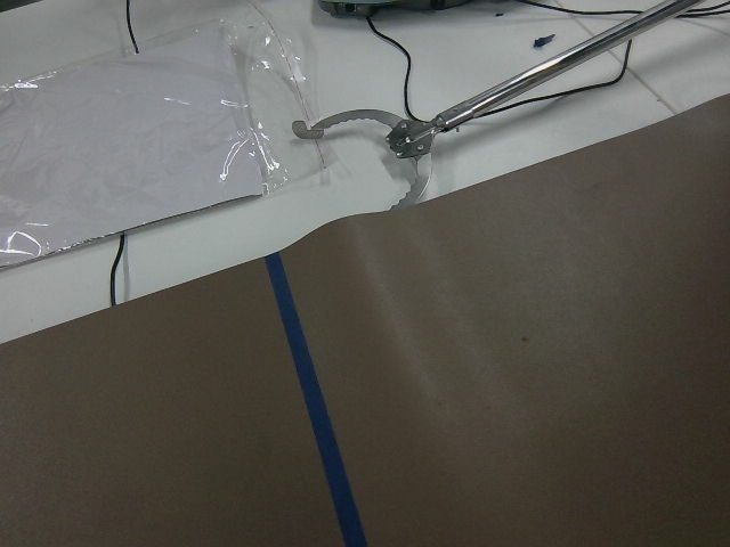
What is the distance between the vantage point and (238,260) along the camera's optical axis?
1.580 feet

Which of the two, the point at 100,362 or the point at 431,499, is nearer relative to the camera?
the point at 431,499

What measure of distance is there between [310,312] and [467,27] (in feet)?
1.57

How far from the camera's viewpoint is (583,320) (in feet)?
0.98

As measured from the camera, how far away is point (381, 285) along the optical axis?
1.069 feet

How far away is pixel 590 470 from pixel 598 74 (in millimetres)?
462

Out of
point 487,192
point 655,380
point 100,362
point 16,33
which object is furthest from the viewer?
point 16,33

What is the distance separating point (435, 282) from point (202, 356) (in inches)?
5.73

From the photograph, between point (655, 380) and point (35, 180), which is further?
point (35, 180)

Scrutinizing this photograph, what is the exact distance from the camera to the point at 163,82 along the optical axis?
630 millimetres

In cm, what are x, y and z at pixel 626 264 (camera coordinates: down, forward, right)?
(-0.7, 31.6, 15.6)

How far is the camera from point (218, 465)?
0.28 meters

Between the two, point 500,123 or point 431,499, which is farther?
point 500,123

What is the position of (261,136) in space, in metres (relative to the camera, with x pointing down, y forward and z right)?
(-0.150, 0.568, -0.111)

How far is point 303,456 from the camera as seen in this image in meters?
0.28

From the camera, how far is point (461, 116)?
51.3 cm

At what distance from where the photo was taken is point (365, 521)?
0.25 meters

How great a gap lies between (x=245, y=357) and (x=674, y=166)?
0.997 ft

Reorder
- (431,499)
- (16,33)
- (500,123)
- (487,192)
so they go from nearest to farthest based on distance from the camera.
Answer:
(431,499) < (487,192) < (500,123) < (16,33)

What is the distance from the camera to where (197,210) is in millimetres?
518

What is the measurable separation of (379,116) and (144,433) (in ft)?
1.26

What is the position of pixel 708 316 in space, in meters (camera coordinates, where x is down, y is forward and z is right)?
(0.022, 0.293, 0.190)

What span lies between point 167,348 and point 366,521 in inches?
6.10
